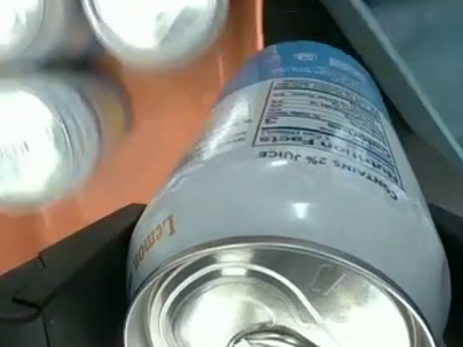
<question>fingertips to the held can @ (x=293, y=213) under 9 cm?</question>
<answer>Yes.</answer>
